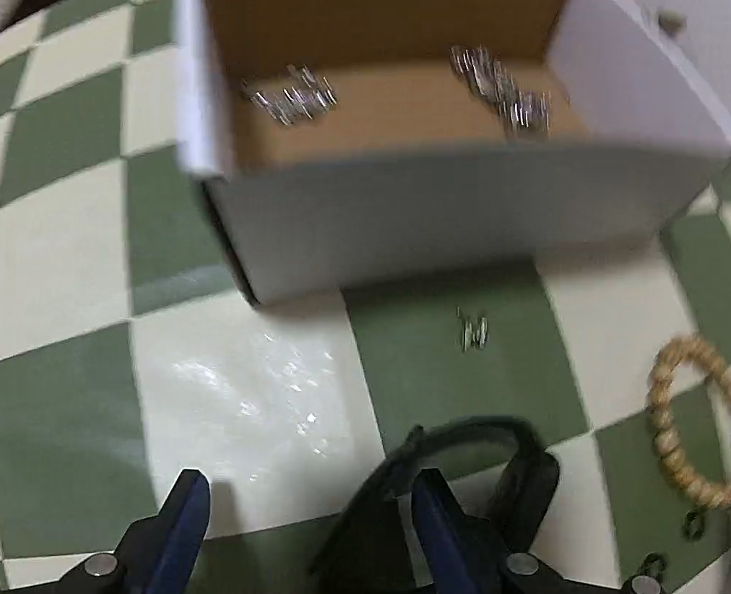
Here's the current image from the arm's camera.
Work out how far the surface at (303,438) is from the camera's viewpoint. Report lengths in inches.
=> about 5.1in
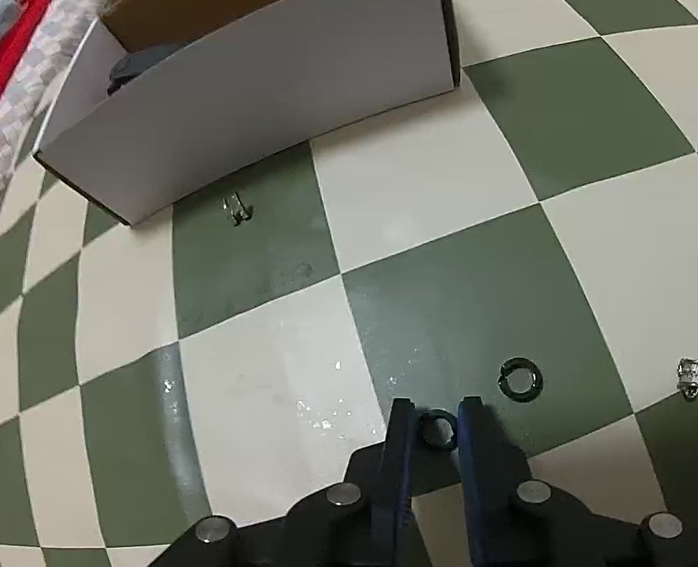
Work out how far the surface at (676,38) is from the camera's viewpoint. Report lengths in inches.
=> about 5.6in
